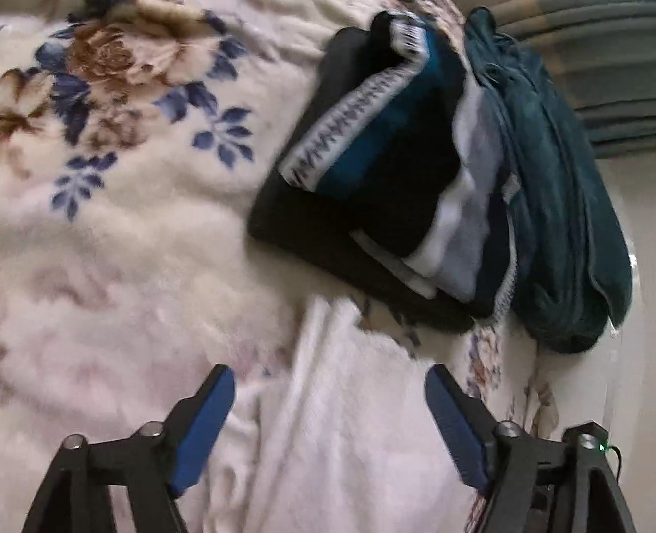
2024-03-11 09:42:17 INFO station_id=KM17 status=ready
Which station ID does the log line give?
KM17

Looking at this photo, what's the depth of the teal garment @ (561, 198)? Roughly is fine.
43cm.

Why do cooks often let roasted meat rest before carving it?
Resting helps the meat hold on to its juices when it's cut.

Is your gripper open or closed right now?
It's open.

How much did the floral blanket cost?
I can't tell what the blanket cost from a photo.

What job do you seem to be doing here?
Probably folding or sorting laundry.

Please tell me whether the spot at (315, 133) or the floral fleece blanket @ (106, 257) is farther from the camera.
The spot at (315, 133).

